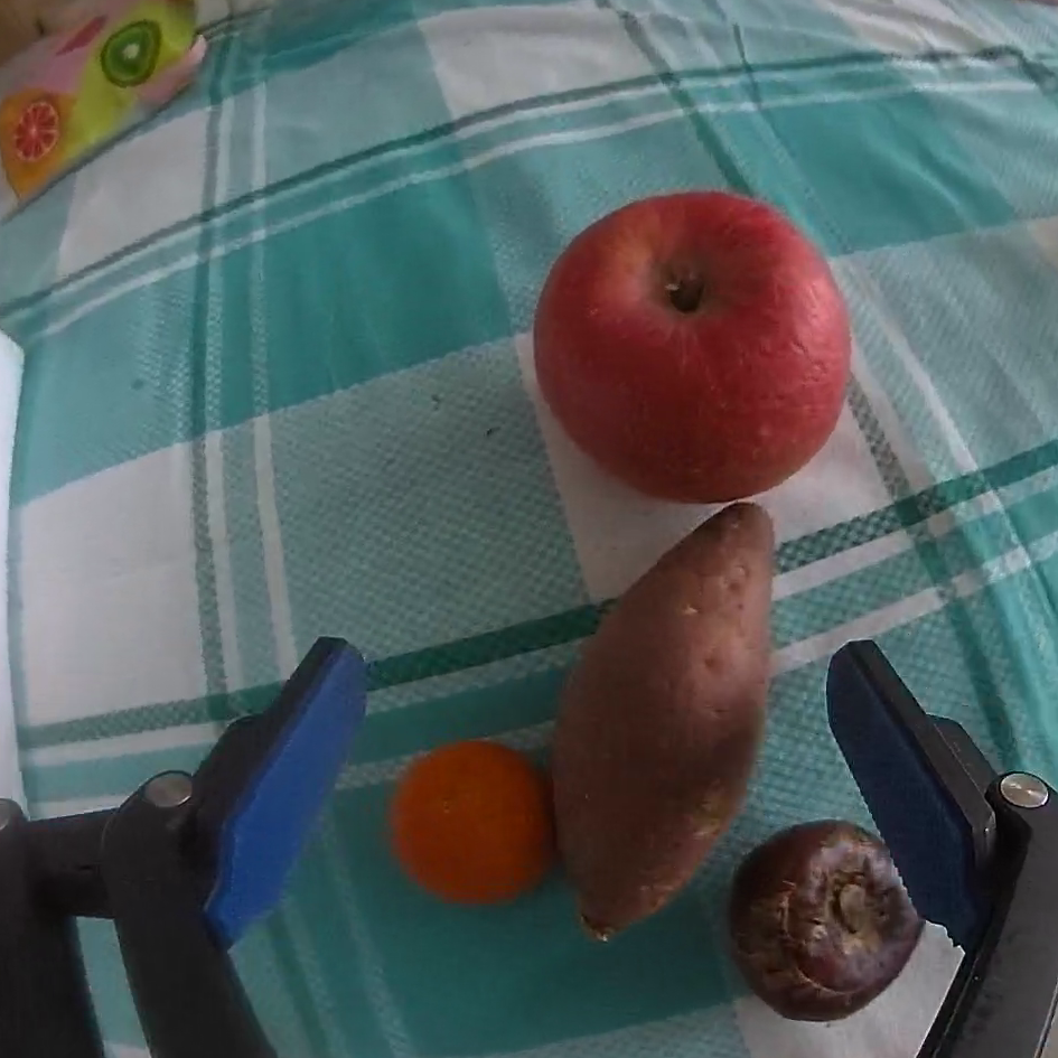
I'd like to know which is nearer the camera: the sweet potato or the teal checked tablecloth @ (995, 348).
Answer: sweet potato
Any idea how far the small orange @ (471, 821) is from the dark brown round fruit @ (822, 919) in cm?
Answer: 6.9
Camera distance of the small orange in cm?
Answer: 11.5
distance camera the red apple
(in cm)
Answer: 12.0
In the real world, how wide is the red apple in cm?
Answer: 6.2
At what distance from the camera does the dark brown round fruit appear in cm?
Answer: 10.4
